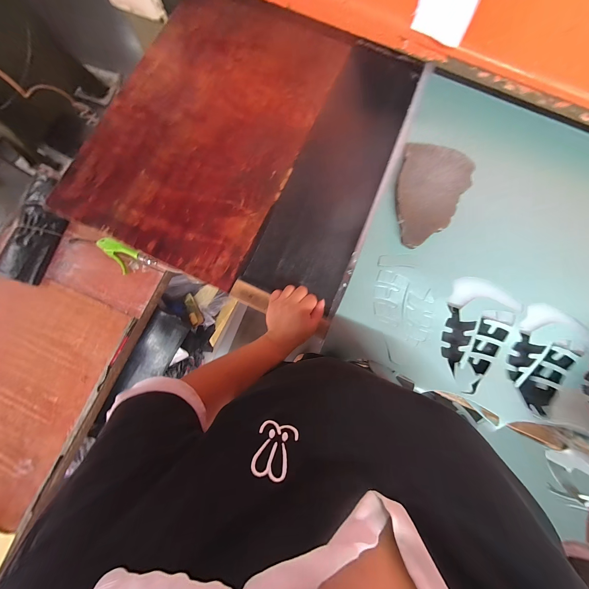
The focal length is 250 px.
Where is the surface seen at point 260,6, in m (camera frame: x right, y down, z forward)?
(-0.077, -0.639, 0.551)

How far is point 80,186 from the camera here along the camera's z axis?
491 millimetres

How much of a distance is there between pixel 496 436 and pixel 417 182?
525 mm

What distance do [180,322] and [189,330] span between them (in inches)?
2.36

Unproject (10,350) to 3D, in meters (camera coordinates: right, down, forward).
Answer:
(-0.766, 0.150, 0.669)

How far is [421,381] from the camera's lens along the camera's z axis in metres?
0.415

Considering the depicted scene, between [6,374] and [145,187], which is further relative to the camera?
[6,374]

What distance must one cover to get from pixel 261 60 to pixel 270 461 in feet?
2.414

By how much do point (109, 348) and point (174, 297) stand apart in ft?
1.593

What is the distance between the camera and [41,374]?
674 millimetres

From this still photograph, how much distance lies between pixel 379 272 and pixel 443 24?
405mm

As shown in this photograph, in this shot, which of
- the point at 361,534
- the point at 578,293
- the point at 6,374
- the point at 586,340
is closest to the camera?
the point at 361,534

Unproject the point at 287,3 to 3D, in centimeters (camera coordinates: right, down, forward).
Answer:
(-1.4, -55.4, 47.2)

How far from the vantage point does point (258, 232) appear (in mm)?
483

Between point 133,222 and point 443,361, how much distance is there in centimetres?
62.5

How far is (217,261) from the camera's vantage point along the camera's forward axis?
1.561 ft

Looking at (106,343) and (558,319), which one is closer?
(558,319)

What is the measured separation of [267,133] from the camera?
0.516 m

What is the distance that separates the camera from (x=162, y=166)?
50.0 cm

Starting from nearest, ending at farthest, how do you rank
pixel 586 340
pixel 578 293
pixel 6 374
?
pixel 586 340 → pixel 578 293 → pixel 6 374

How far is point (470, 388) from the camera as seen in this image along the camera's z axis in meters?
0.406

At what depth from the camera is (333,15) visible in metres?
0.457

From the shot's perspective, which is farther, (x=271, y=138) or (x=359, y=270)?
(x=271, y=138)
